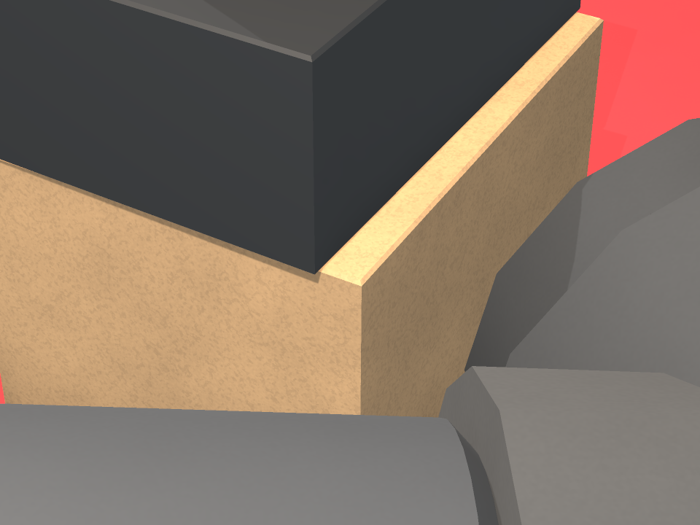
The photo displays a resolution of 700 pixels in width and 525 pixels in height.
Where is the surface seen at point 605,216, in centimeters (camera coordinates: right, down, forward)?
(4.6, -0.8, 29.7)

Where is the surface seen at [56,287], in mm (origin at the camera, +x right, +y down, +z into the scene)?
(-72, 6, 409)

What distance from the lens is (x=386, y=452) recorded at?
0.188 m

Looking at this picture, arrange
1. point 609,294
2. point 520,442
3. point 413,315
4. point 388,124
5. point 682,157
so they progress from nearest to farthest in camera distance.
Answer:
point 520,442, point 609,294, point 682,157, point 388,124, point 413,315

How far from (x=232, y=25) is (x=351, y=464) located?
166mm

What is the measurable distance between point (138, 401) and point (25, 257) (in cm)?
4.6

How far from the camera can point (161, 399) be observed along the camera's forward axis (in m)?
0.412

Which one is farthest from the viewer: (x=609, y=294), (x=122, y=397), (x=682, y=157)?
(x=122, y=397)

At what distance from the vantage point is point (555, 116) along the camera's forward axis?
0.436 m

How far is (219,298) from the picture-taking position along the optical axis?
1.247 feet

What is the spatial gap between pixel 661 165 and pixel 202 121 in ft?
0.330

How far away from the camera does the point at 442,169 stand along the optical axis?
1.276ft

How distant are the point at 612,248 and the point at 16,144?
199mm

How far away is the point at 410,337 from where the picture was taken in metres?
0.391

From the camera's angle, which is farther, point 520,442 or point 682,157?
point 682,157

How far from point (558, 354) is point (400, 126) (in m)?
0.156

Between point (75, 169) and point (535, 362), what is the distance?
18.0 cm

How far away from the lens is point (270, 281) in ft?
1.209

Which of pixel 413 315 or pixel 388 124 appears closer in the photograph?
pixel 388 124

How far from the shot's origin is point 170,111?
35.2cm

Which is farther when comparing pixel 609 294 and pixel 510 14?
pixel 510 14

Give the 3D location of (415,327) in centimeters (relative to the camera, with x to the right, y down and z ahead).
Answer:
(1.5, 1.5, 39.1)

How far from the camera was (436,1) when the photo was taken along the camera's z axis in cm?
36.6
